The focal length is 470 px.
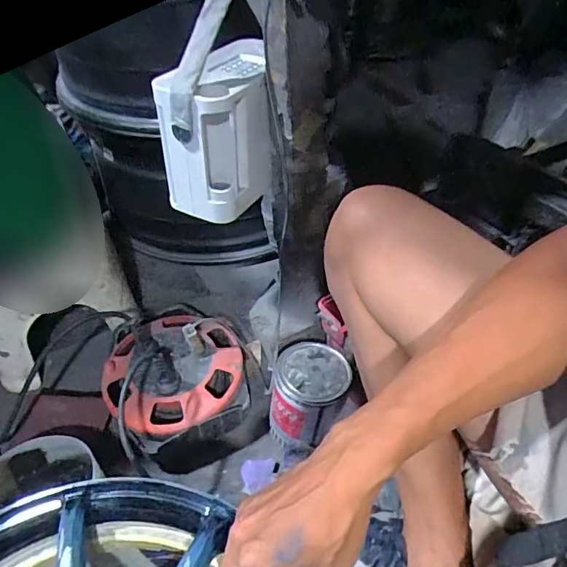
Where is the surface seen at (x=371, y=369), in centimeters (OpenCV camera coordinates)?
(8.7, 8.4, 46.5)

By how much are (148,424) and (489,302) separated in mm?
461

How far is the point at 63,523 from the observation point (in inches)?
16.57

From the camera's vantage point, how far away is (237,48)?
0.559 m

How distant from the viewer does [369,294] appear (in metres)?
0.431

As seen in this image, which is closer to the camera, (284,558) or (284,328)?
(284,558)

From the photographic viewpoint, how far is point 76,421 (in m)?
0.658

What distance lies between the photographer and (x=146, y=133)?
0.704 m

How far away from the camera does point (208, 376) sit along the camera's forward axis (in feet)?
2.161

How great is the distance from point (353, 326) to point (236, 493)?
0.325 meters

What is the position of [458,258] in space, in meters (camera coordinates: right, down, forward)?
(0.151, -0.022, 0.405)

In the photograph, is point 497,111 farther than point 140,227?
Yes

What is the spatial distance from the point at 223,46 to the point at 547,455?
0.517m

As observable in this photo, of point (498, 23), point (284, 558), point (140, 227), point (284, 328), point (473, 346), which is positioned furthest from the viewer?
point (498, 23)

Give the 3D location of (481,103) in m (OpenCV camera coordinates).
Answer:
(0.503, -0.457, 1.200)

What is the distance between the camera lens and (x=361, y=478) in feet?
1.031

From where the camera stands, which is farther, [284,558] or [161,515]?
[161,515]

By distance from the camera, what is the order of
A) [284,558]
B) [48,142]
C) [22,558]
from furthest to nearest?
[48,142], [22,558], [284,558]

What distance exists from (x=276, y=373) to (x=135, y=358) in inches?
7.73

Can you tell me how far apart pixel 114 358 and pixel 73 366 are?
111 mm

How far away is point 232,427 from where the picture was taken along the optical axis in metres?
0.673

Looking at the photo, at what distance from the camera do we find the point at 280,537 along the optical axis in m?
0.309

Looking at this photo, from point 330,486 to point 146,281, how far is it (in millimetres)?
649
